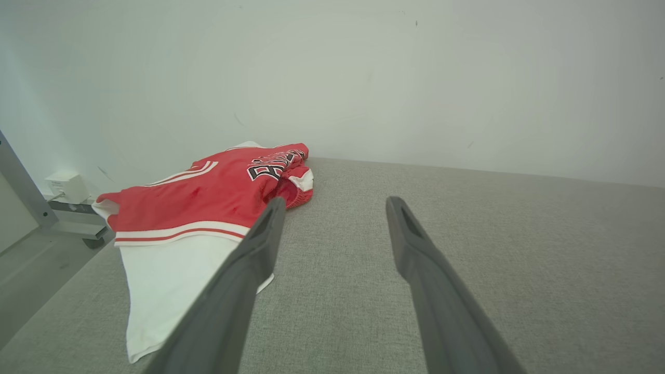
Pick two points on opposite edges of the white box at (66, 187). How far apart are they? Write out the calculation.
True span ≈ 11.6 cm
Edges: (58, 171), (74, 203)
Span in the image = √((74 - 58)² + (203 - 171)²) = 36 px
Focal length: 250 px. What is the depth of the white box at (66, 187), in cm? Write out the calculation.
Distance = focal length · true span / span in the image = 250 · 11.6 / 36 = 80.6 cm
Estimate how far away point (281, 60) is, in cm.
56.6
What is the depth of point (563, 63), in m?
0.52
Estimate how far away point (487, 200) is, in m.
0.38
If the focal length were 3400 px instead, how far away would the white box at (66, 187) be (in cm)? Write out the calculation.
Distance = focal length · true span / span in the image = 3400 · 11.6 / 36 = 1095.6 cm
